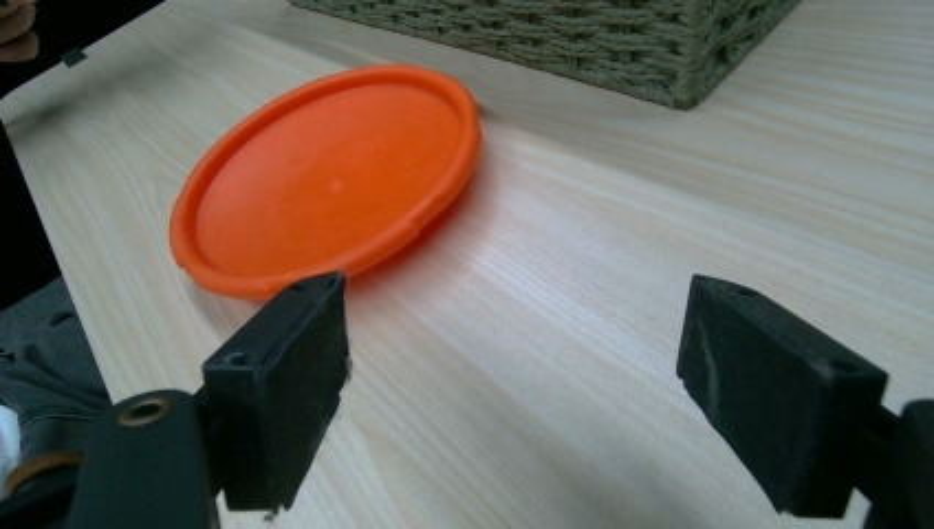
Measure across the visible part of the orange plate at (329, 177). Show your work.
True size ≈ 14.8 cm
Edge pixels: (175, 257), (474, 107)
Size in the image = √((474 − 175)² + (257 − 107)²) = 335 px
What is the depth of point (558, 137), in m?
0.22
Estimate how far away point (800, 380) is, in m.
0.07
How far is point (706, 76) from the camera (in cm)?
19.7
